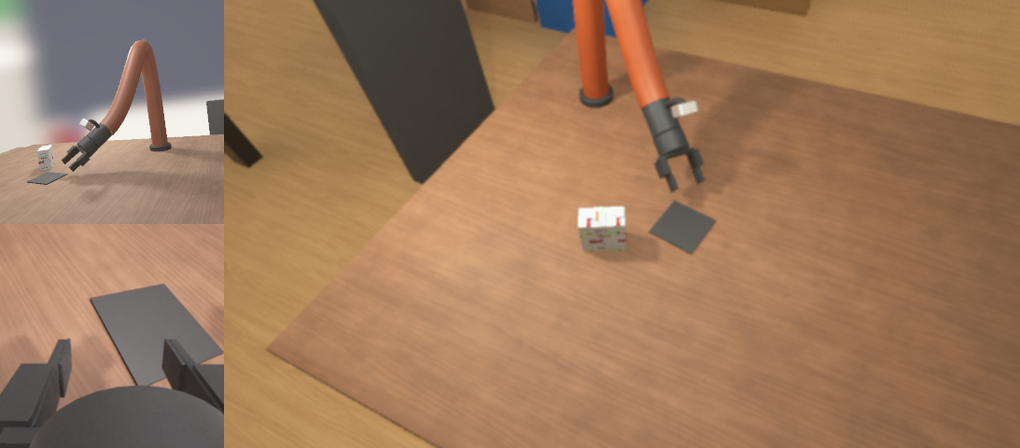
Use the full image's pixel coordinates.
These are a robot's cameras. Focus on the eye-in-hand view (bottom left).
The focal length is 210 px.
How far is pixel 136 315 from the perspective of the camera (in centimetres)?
21.5

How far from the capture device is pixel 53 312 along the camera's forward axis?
0.642ft

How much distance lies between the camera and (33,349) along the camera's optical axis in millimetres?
170

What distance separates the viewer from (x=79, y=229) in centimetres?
29.1

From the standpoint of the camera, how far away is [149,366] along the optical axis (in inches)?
7.27

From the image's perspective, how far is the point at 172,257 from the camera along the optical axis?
0.304 metres

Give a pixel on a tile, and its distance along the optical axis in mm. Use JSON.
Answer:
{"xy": [147, 329], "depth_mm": 208}

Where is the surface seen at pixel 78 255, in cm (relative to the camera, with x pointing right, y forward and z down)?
(-4.5, 25.4, -10.5)

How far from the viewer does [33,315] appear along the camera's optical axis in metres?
0.188

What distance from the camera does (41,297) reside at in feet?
0.662

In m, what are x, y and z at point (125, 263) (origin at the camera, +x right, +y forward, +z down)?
(0.016, 0.268, -0.097)
